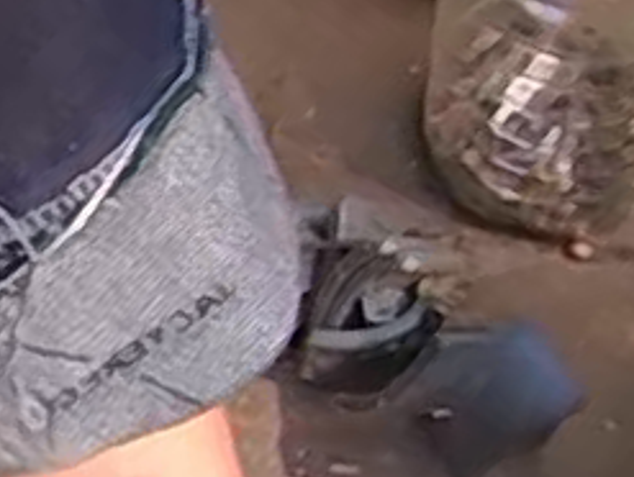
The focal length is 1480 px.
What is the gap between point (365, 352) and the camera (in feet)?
1.701

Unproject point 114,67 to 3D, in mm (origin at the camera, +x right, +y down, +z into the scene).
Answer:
(-36, -30, 261)

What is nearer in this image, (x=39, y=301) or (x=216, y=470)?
(x=39, y=301)

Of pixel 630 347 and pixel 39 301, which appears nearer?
pixel 39 301

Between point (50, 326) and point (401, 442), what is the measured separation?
0.286 m

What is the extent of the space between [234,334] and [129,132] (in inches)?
2.11

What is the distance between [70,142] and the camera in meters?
0.261

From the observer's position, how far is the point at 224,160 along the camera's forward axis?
29.0cm

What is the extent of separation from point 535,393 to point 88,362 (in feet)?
0.839

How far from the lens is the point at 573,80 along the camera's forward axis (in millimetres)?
527

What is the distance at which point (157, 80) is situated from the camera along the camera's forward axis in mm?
268

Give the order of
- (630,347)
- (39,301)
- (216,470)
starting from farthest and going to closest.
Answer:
(630,347), (216,470), (39,301)

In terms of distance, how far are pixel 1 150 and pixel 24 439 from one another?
0.070 meters

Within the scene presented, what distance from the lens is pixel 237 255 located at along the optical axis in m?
0.294

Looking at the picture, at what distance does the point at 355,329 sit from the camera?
51.6 centimetres

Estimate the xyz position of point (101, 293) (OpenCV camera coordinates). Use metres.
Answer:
(-0.041, 0.011, 0.280)

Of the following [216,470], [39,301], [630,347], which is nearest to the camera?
[39,301]

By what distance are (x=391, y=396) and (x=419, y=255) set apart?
49 mm

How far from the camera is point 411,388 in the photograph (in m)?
0.504

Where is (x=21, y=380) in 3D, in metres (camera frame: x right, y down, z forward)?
(-0.057, 0.027, 0.281)

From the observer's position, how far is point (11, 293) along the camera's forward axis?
0.867 ft

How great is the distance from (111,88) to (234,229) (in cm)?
4.5
